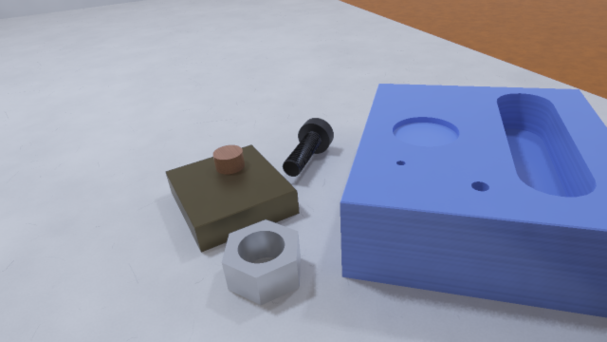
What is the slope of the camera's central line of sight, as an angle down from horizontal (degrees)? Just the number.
32
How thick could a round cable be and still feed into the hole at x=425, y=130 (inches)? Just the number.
1.3
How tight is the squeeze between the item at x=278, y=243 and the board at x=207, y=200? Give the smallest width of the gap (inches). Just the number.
0.6
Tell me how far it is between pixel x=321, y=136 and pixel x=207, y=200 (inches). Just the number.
3.6
